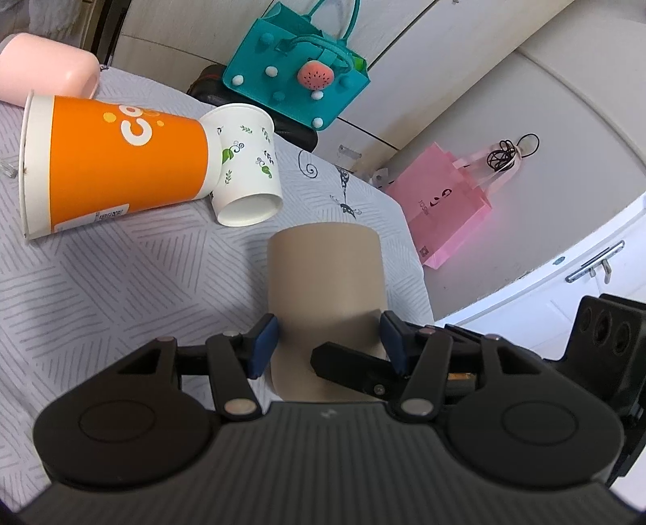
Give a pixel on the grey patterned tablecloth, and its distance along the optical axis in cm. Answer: (x=101, y=291), 14.5cm
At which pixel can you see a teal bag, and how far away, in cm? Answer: (x=295, y=77), 59.8cm
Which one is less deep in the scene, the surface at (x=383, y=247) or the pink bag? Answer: Looks like the surface at (x=383, y=247).
